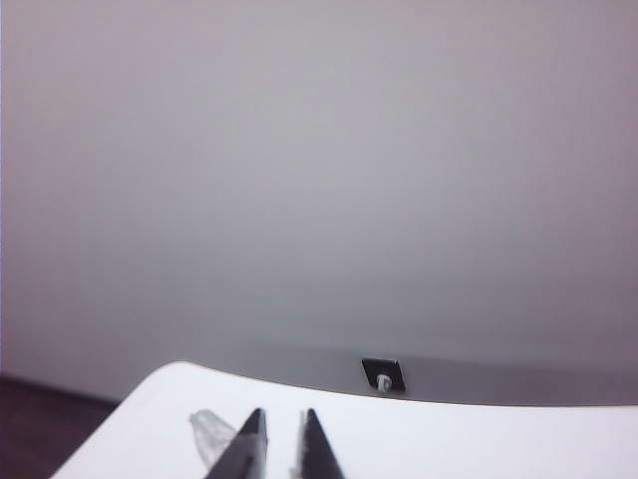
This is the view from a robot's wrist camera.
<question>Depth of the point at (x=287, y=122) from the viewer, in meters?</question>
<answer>Approximately 0.746 m.</answer>
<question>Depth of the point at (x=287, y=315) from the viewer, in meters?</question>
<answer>Approximately 1.012 m.</answer>
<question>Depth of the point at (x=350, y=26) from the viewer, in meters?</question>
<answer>Approximately 0.617 m.</answer>
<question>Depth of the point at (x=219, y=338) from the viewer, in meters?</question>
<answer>Approximately 1.153 m.</answer>
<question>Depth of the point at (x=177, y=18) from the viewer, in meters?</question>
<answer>Approximately 0.701 m.</answer>
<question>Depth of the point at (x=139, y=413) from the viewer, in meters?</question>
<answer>Approximately 0.661 m.</answer>
